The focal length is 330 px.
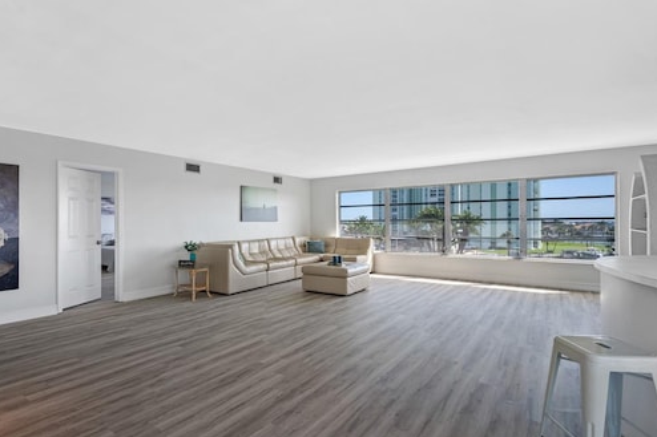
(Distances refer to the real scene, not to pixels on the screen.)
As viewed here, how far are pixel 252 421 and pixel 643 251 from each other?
4.85 metres

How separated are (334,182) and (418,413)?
775cm

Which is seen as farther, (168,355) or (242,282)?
(242,282)

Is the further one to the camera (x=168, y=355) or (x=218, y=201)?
(x=218, y=201)

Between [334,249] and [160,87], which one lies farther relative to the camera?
[334,249]

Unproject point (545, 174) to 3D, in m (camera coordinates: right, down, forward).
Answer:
(4.31, -0.89, 7.29)

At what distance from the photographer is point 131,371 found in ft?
9.23

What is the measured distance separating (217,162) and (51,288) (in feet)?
12.4

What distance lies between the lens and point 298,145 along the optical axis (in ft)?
18.3

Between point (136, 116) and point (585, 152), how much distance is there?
7.82 meters

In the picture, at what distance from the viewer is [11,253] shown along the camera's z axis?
13.2ft

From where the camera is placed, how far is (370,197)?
31.1 feet

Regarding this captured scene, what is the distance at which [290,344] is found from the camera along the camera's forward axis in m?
3.59

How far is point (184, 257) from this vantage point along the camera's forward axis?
640 centimetres

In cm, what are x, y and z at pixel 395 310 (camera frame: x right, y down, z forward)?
(96, 136, 514)

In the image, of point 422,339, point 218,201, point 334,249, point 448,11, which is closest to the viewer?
point 448,11

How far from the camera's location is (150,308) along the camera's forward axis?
492 cm

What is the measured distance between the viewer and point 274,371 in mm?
2934

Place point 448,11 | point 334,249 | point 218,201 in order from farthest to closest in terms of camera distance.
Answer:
point 334,249 → point 218,201 → point 448,11

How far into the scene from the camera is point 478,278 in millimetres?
7807

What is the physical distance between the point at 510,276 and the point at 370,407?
6.16 meters

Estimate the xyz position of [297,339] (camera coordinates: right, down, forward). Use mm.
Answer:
(-378, 1357, 3760)

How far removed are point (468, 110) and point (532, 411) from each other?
120 inches
